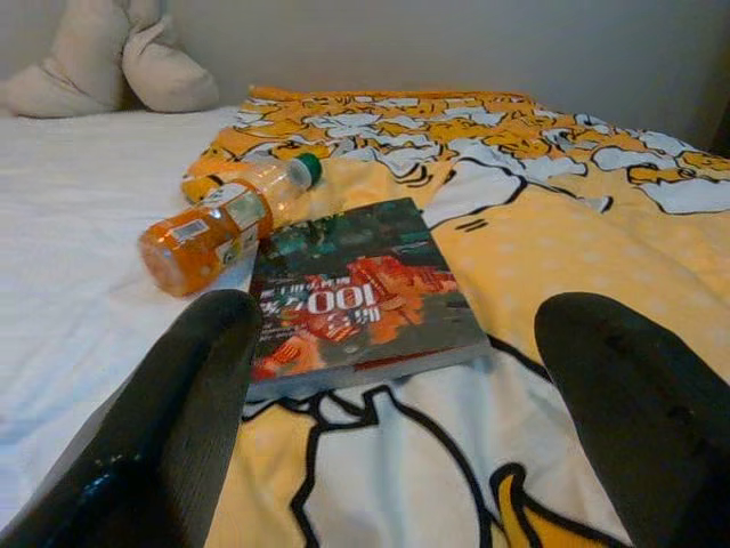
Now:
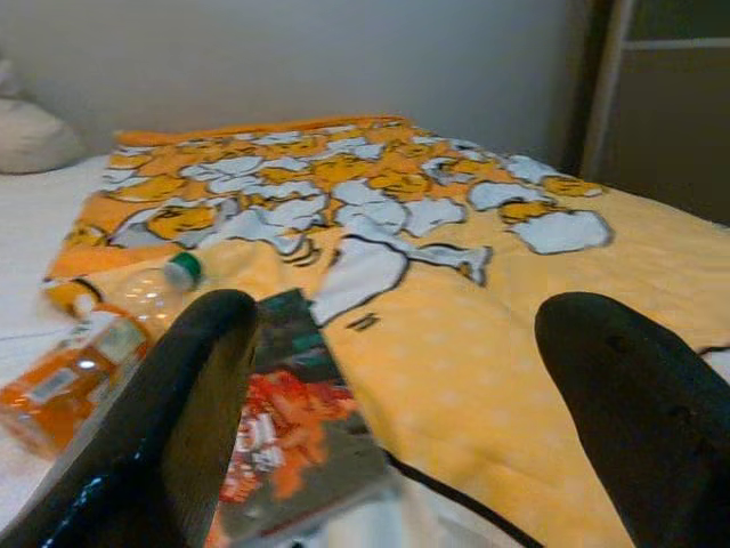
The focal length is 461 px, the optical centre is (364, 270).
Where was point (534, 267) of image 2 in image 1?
[661, 220]
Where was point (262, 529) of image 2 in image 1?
[357, 362]
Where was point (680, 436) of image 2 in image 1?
on the gripper
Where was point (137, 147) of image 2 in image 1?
[266, 100]
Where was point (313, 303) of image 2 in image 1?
[422, 211]
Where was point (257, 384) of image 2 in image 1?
[363, 263]
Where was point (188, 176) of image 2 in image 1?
[310, 123]
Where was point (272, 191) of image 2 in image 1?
[387, 139]
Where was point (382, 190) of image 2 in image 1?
[498, 146]
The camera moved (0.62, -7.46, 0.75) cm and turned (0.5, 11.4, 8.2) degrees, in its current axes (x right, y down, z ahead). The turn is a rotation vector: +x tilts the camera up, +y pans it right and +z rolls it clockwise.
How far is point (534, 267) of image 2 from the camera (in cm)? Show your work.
Same point in image 1: (661, 220)
Lens distortion: small
With the camera's turn undone = (661, 220) rotated by (-0.5, -11.4, -8.2) degrees = (536, 197)
Disparity in y = 197 - 267 = -70 px
Pixels from centre = 197 - 270 = -73 px
Depth = (focal length * move down - pixels from centre * move ahead) / disparity = (461 * (-7.46) - (-73) * 0.75) / (-70) = (-3439.06 - (-54.75)) / (-70) = -3384.31 / (-70) = 48.3 cm
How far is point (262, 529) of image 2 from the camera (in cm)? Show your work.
Same point in image 1: (357, 362)
Lens distortion: small
With the camera's turn undone = (357, 362) rotated by (-0.5, -11.4, -8.2) degrees = (278, 375)
Disparity in y = 375 - 529 = -154 px
Pixels from centre = 375 - 270 = 105 px
Depth = (focal length * move down - pixels from centre * move ahead) / disparity = (461 * (-7.46) - 105 * 0.75) / (-154) = (-3439.06 - 78.75) / (-154) = -3517.81 / (-154) = 22.8 cm
